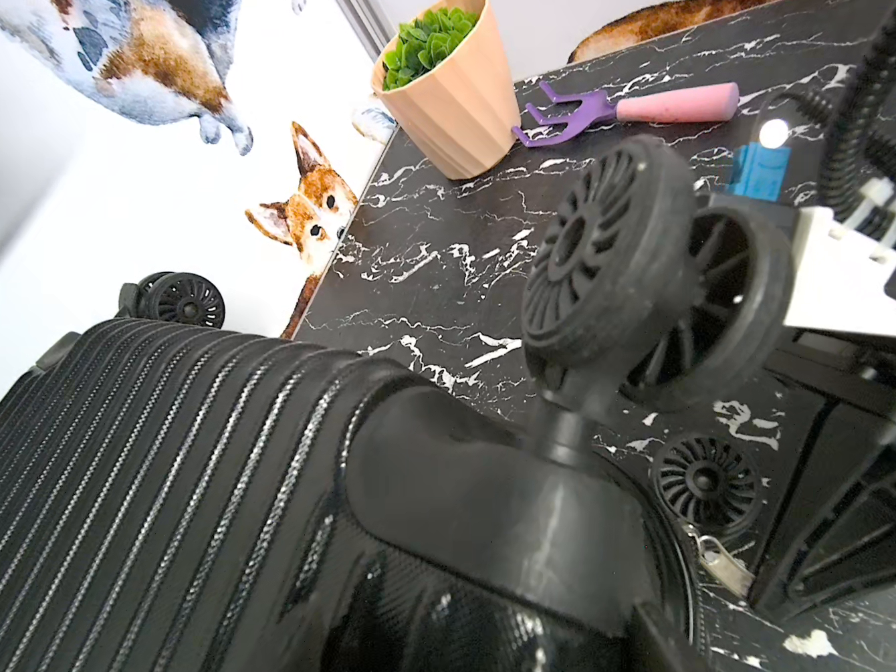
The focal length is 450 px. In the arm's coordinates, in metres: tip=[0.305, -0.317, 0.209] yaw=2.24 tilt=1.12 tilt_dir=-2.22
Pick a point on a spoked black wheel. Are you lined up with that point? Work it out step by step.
Spoked black wheel: pixel (703, 472)
Spot straight below the gripper: (480, 629)
Error right in the picture ≈ 0.050 m
Error up in the picture ≈ 0.093 m
Picture right, in the arm's axes = (cos(yaw), sin(yaw)) = (cos(2.24), sin(2.24)) = (-0.620, 0.784)
Picture up, in the arm's axes = (-sin(yaw), cos(yaw)) = (-0.784, -0.620)
Move = error right × picture right + error up × picture up = 0.050 × (-0.620, 0.784) + 0.093 × (-0.784, -0.620) = (-0.104, -0.018) m
Target = tip + move = (0.305, -0.317) + (-0.104, -0.018) = (0.201, -0.335) m
Distance to move = √((-0.104)² + (-0.018)²) = 0.106 m
Lined up (within 0.02 m)? 0.106 ≥ 0.02, so no
